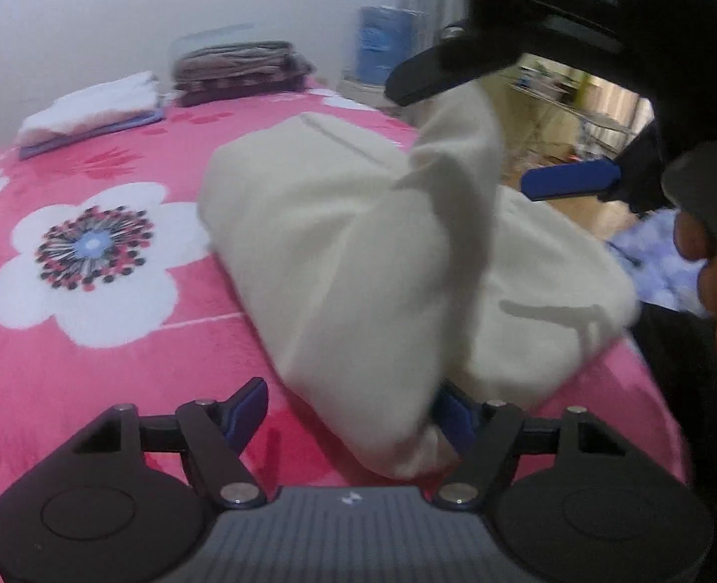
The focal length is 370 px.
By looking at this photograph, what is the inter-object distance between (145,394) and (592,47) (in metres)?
0.248

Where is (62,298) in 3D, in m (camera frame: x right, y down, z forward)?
(-0.229, 0.004, 0.219)

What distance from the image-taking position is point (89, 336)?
0.199 metres

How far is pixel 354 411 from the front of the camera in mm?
129

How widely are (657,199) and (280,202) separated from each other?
0.632 ft

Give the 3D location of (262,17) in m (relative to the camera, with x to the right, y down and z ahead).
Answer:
(-0.401, -1.179, 1.224)

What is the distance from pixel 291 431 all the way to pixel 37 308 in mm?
229

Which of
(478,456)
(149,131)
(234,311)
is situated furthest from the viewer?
(149,131)

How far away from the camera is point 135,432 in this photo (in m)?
0.076

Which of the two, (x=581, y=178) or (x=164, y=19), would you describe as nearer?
(x=581, y=178)

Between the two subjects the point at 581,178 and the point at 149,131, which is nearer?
the point at 581,178

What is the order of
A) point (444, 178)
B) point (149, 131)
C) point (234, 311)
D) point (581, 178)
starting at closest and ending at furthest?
point (444, 178) → point (581, 178) → point (234, 311) → point (149, 131)

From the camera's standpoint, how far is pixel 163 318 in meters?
0.222

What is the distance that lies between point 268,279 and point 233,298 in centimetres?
7.2

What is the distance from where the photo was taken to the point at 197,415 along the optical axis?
89mm

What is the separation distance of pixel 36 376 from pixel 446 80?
0.890 ft

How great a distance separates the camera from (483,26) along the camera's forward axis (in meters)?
0.073

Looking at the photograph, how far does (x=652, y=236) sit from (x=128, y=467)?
2.992 feet

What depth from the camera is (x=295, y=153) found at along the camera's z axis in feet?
0.739

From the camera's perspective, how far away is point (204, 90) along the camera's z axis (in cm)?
60.2

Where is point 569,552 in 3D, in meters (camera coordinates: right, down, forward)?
(0.033, 0.040, 0.040)

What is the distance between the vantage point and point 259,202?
0.662 feet

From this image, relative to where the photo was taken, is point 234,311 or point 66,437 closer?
point 66,437
